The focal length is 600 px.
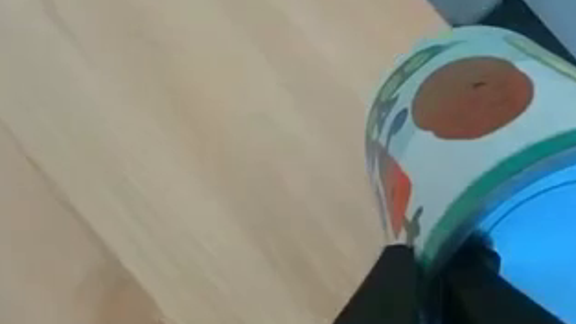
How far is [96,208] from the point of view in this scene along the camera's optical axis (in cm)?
28.8

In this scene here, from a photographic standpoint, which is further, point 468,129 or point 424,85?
point 424,85

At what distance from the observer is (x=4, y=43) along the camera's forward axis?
0.300 m

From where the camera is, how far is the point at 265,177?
0.949ft

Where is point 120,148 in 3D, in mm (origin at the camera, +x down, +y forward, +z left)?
(-6, 292, 77)

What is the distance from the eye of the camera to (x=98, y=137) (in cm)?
29.3

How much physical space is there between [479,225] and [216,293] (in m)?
0.202

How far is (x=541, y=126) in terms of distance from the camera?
10.1 centimetres

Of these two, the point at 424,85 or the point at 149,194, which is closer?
the point at 424,85

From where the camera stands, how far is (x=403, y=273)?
0.089 metres

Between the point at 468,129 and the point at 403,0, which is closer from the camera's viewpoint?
the point at 468,129

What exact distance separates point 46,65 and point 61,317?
7.97 inches

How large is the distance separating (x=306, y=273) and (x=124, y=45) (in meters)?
0.140

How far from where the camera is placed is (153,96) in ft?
0.969

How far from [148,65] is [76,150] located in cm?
5.2

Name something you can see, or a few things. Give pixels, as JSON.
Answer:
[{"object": "green band", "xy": [525, 151]}]

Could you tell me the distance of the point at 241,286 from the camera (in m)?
0.282

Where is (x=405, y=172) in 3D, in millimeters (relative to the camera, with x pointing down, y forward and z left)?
(2, 119, -24)
